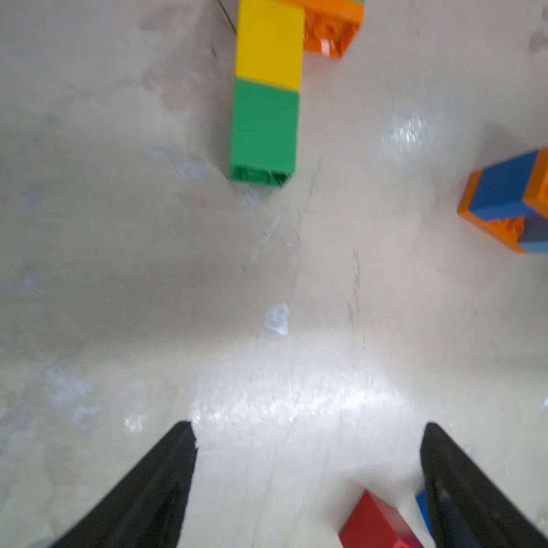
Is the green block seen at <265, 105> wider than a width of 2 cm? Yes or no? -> Yes.
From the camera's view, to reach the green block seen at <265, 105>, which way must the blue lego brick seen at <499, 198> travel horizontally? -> Left.
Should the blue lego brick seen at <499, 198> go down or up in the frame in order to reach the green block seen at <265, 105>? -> Up.
